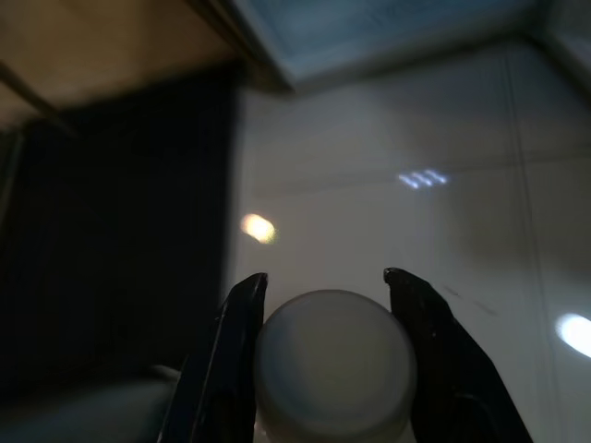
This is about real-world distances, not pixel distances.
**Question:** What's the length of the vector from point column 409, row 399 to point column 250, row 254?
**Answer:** Approximately 68.4 cm.

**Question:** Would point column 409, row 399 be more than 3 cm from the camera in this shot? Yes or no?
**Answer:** Yes.

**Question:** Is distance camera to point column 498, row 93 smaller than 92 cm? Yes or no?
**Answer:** Yes.

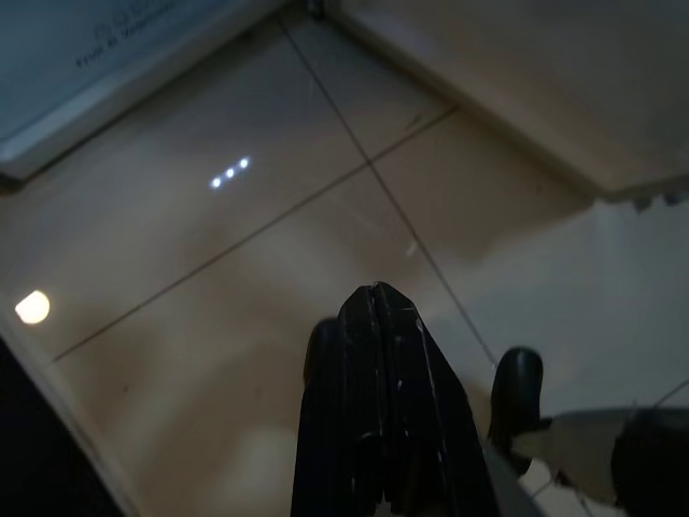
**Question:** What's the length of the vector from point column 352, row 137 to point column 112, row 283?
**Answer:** Approximately 39.3 cm.

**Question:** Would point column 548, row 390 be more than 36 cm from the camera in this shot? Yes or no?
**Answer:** Yes.

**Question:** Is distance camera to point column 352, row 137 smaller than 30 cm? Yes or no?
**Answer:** No.

